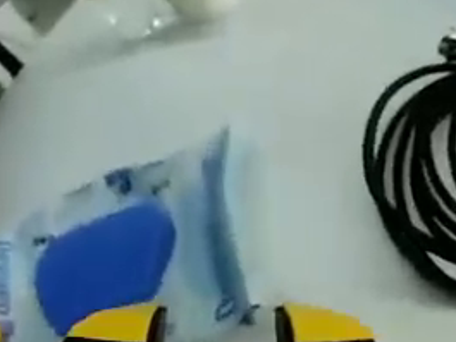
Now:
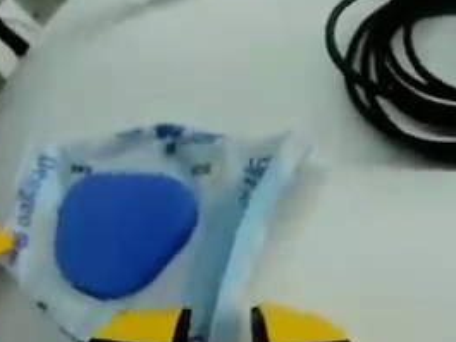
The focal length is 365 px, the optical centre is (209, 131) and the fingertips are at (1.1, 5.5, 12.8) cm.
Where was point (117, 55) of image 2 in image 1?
[110, 96]
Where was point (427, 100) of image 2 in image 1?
out of view
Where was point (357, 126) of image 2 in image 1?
[387, 251]
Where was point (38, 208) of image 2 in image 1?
[13, 292]
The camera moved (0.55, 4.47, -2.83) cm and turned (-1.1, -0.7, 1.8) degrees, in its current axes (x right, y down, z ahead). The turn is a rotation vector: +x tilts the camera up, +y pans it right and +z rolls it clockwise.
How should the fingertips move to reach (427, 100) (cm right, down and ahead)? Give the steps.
Same point in image 1: out of view, so can't triangulate
Estimated depth ≈ 13.3 cm
Right of the camera ≈ 9.1 cm
Down from the camera ≈ -1.3 cm
From the fingertips = (right, down, depth) - fingertips = (9.1, -1.3, 13.3) - (1.1, 5.5, 12.8) = (8.0, -6.8, 0.5) cm
Between the fingers? no
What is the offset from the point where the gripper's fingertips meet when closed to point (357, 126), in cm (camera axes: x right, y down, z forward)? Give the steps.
Same point in image 1: (387, 251)
Lens distortion: too large to triangulate
Estimated depth ≈ 15.7 cm
Right of the camera ≈ 6.7 cm
Down from the camera ≈ -0.3 cm
From the fingertips = (right, down, depth) - fingertips = (6.7, -0.3, 15.7) - (1.1, 5.5, 12.8) = (5.6, -5.8, 2.9) cm
Between the fingers? no
